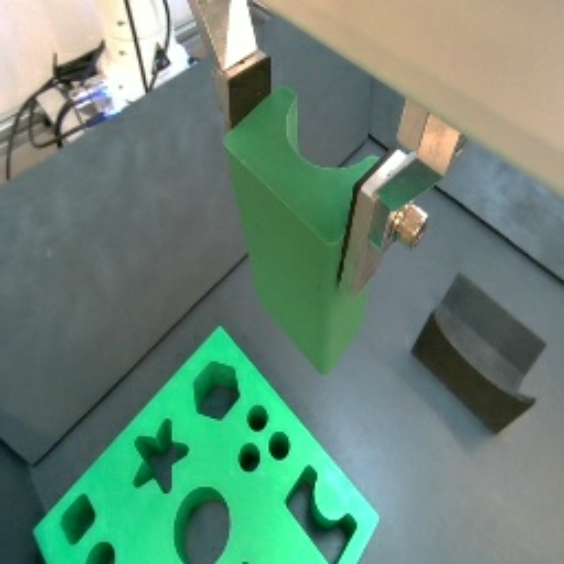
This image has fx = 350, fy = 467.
Can you tell how far the point at (518, 181) is from the camera? Give it in cm.
49.3
How much larger is the depth of the green board at (239, 360) than that of the point at (258, 155)? Give it in cm.
25.9
Let me know how far beyond the point at (360, 31) the point at (205, 342) sits along the viewing direction. Give it in cm.
33.1
how far between the green board at (239, 360) and the point at (258, 155)
Give it in cm.
28.2
Which sits in front relative to the camera, the point at (201, 474) or the point at (364, 51)?
point at (364, 51)
distance the point at (364, 51) and the point at (201, 474)
Give it in cm.
33.4
distance from camera to the point at (291, 109)? Give it in cm.
14.7
